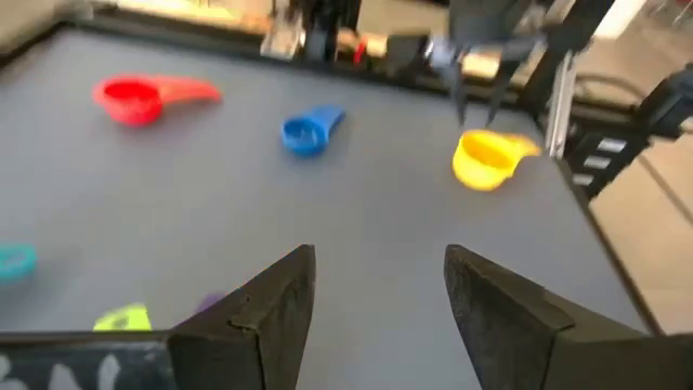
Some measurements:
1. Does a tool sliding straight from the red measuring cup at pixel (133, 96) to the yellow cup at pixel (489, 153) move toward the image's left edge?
No
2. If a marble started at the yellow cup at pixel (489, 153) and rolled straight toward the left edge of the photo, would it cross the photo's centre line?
Yes
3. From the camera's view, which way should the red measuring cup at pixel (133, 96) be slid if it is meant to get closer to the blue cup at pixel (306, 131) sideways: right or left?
Right
